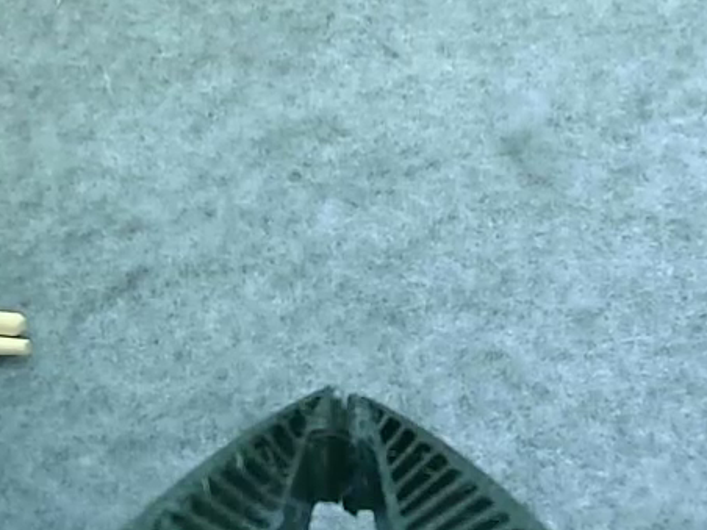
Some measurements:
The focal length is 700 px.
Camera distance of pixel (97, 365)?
approximately 17.7 cm

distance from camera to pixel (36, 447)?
approximately 16.8 cm

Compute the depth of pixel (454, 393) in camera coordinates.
approximately 17.0 cm

